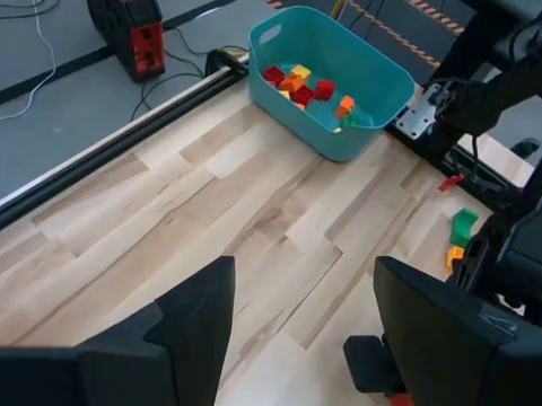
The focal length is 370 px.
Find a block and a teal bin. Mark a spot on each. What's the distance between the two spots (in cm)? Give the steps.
Block: at (326, 85), depth ≈ 70.8 cm
Teal bin: at (298, 38), depth ≈ 70.4 cm
Gap in the image plane ≈ 10.4 cm
Depth gap = 70.8 - 70.4 = 0.4 cm
Total distance = √(gap in the image plane² + depth gap²) = √(10.4² + 0.4²) = 10.4 cm
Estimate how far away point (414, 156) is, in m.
0.711
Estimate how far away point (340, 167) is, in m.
0.657
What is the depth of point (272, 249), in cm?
55.1
